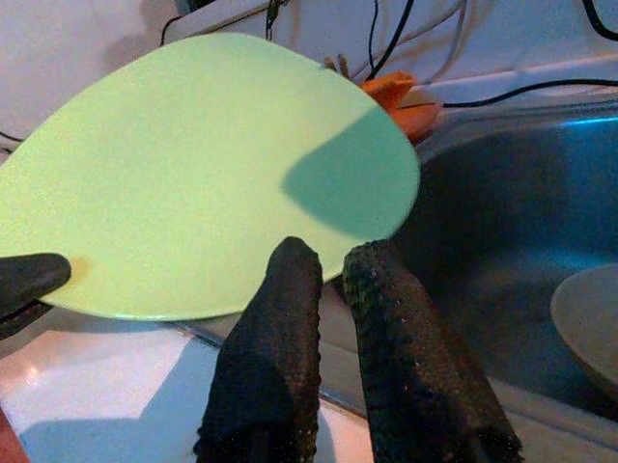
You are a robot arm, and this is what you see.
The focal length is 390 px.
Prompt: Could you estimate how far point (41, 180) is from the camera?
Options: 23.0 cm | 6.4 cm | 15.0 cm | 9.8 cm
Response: 23.0 cm

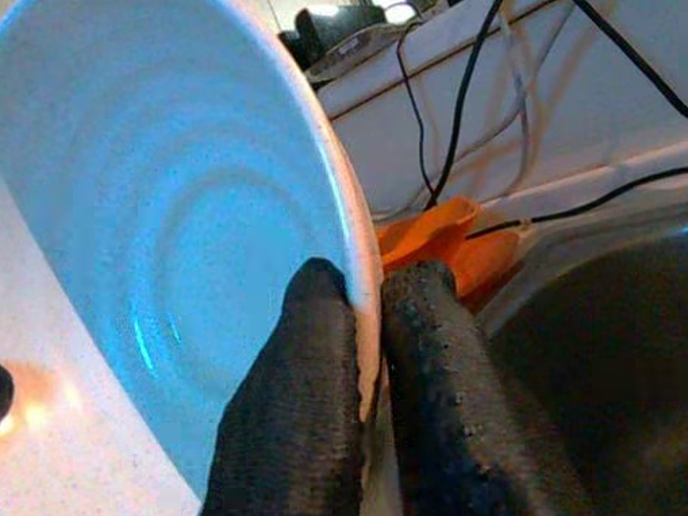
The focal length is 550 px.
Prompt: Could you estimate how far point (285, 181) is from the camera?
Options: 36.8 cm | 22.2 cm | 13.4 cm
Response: 13.4 cm

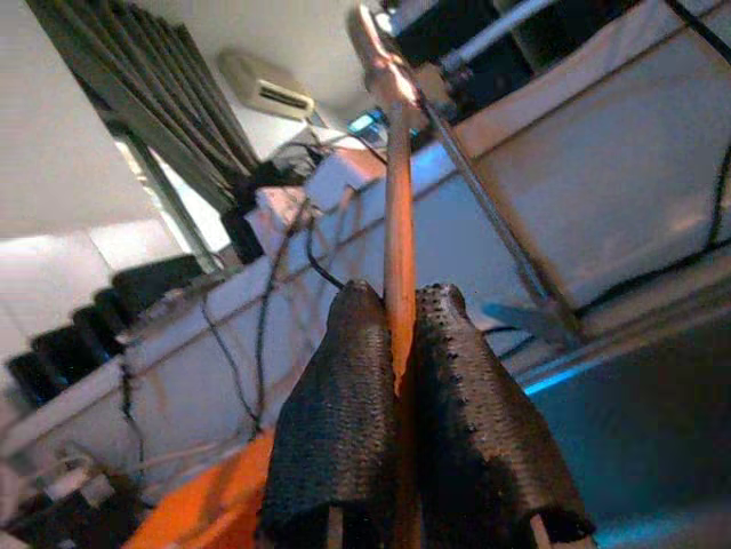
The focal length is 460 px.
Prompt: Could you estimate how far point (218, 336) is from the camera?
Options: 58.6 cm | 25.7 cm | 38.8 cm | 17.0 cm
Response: 58.6 cm

